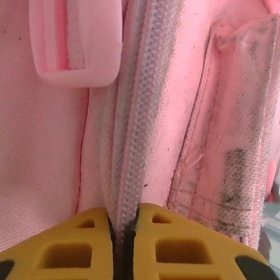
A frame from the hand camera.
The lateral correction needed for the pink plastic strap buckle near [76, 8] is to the left.
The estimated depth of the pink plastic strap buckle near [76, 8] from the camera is 8 cm.
